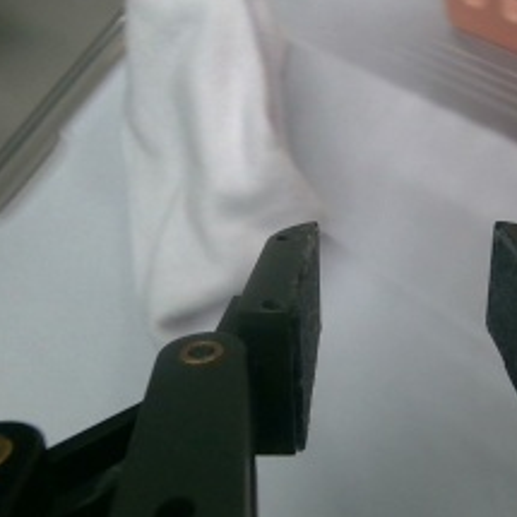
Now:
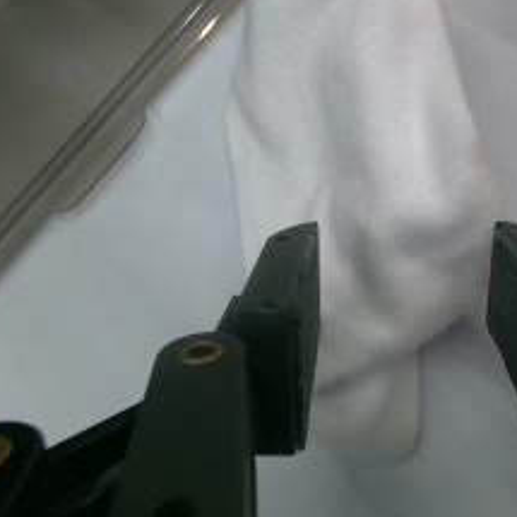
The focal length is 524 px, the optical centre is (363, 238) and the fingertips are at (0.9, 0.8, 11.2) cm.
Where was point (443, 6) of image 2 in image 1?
[262, 36]
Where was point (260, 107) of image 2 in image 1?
[140, 120]
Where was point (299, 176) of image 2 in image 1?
[169, 172]
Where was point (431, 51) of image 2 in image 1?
[247, 72]
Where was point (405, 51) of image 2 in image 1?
[226, 73]
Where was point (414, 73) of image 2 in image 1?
[234, 89]
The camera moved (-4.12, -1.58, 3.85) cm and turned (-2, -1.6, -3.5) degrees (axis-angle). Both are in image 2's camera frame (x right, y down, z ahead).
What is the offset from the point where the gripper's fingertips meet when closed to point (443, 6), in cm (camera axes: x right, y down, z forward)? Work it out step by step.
In image 1: (262, 36)
Lens distortion: small
With the camera's turn undone = (262, 36) rotated by (2, 1.6, 3.5) degrees = (289, 10)
Shift in x = 289 − 443 = -154 px
Pixels from centre = 289 − 363 = -74 px
Depth = (focal length × move right − pixels from centre × move ahead) ÷ shift = (524 × (-4.12) − (-74) × 3.85) ÷ (-154) = (-2158.88 − (-284.9)) ÷ (-154) = -1873.98 ÷ (-154) = 12.2 cm
Right of the camera = (x − centre x) × depth ÷ focal length = (443 − 363) × 12.2 ÷ 524 = 1.9 cm
Down from the camera = (y − centre y) × depth ÷ focal length = (6 − 238) × 12.2 ÷ 524 = -5.4 cm
From the fingertips = (right, down, depth) − fingertips = (1.9, -5.4, 12.2) − (0.9, 0.8, 11.2) = (1.0, -6.2, 1.0) cm
Between the fingers? no
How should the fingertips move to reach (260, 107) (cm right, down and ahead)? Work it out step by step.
In image 1: (140, 120)
Lens distortion: small
With the camera's turn undone = (140, 120) rotated by (2, 1.6, 3.5) degrees = (163, 89)
Shift in x = 163 − 260 = -97 px
Pixels from centre = 163 − 363 = -200 px
Depth = (focal length × move right − pixels from centre × move ahead) ÷ shift = (524 × (-4.12) − (-200) × 3.85) ÷ (-97) = (-2158.88 − (-770)) ÷ (-97) = -1388.88 ÷ (-97) = 14.3 cm
Right of the camera = (x − centre x) × depth ÷ focal length = (260 − 363) × 14.3 ÷ 524 = -2.8 cm
Down from the camera = (y − centre y) × depth ÷ focal length = (107 − 238) × 14.3 ÷ 524 = -3.6 cm
From the fingertips = (right, down, depth) − fingertips = (-2.8, -3.6, 14.3) − (0.9, 0.8, 11.2) = (-3.7, -4.4, 3.1) cm
Between the fingers? no
